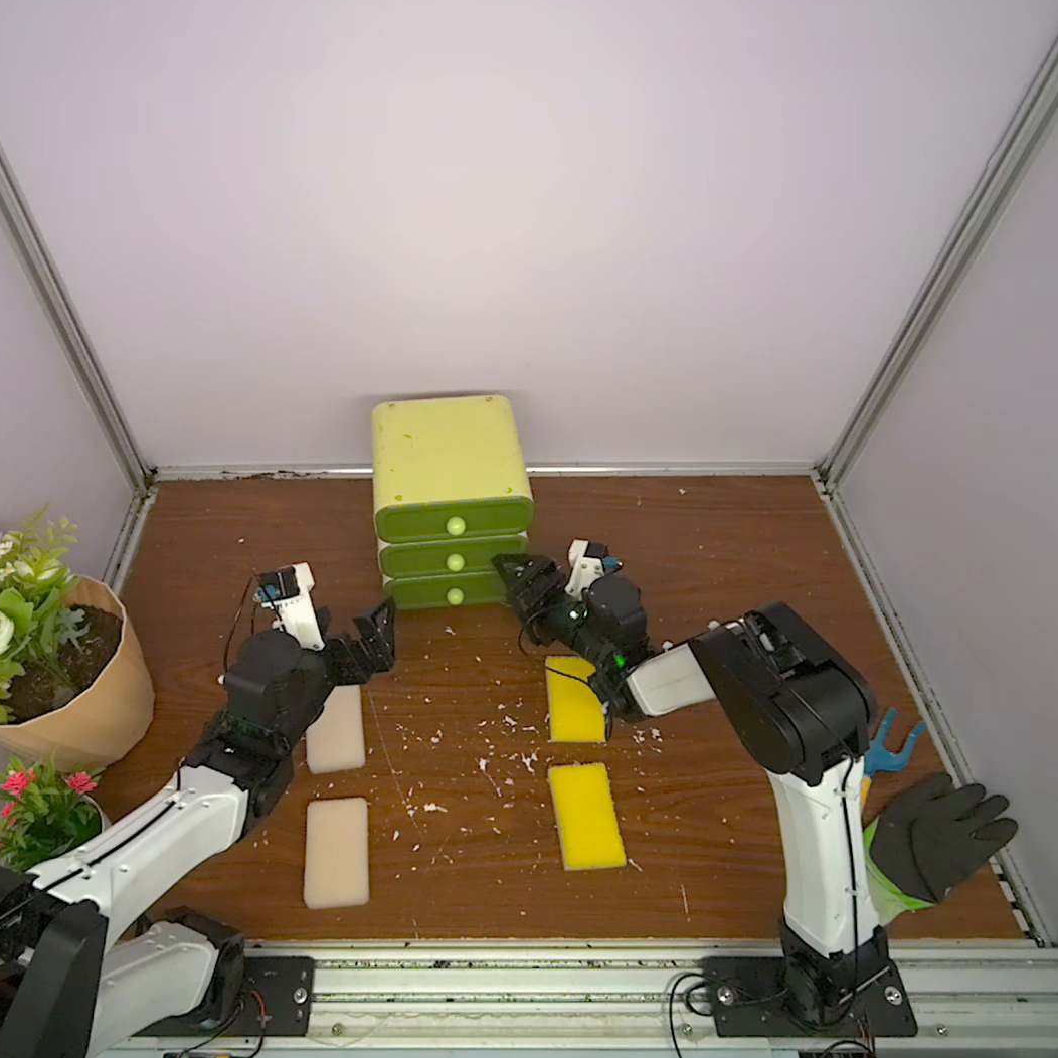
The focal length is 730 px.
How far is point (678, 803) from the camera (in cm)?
87.6
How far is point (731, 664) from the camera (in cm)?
59.7
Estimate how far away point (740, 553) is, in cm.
113.4
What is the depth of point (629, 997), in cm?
76.2
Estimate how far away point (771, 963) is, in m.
0.76
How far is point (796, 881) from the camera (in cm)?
64.0
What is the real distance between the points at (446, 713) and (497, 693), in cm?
7.5
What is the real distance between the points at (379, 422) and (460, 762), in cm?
45.7
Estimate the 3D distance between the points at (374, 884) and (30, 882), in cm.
44.9
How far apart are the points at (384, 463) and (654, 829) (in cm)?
55.3
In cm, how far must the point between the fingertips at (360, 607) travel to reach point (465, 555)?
18.4
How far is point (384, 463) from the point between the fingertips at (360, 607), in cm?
20.2
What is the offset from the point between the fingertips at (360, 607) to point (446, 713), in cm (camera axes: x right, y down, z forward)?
10.0, 15.0, 11.2
